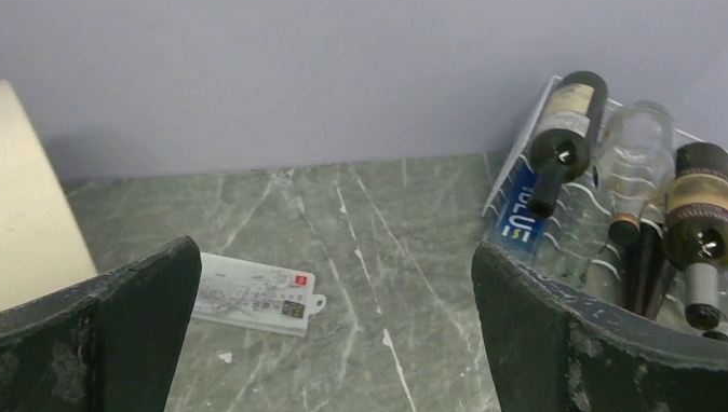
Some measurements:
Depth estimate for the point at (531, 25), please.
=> The camera is 62.4 cm from the point at (531, 25).
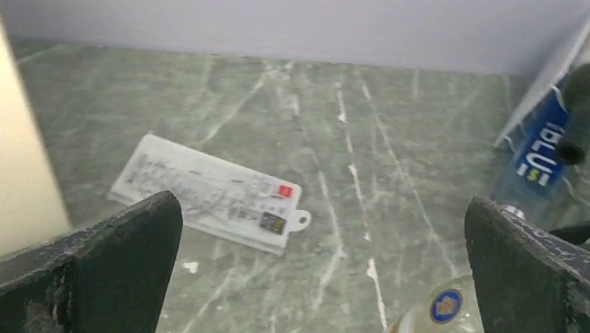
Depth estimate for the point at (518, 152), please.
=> The camera is 53.6 cm from the point at (518, 152).
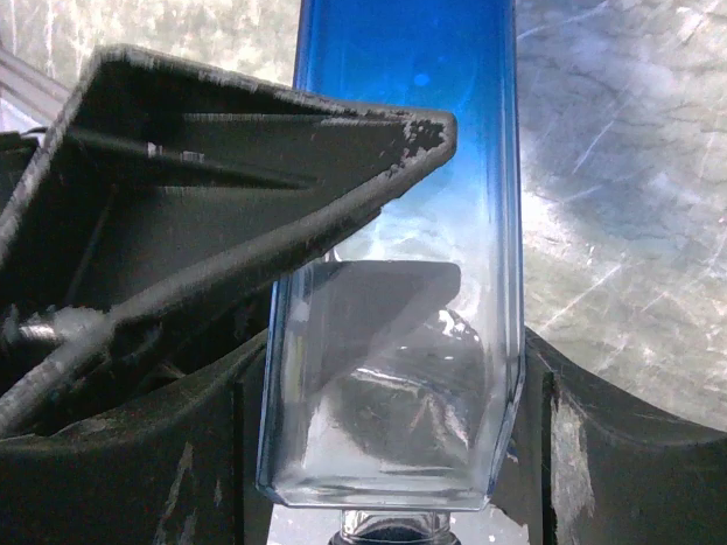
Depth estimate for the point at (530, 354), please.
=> The camera is 11.0 cm from the point at (530, 354).
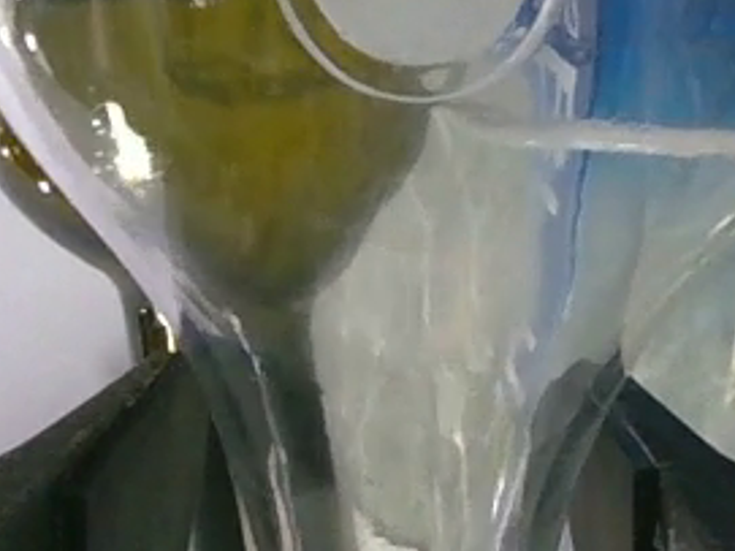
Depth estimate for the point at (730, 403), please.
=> The camera is 30.6 cm from the point at (730, 403).
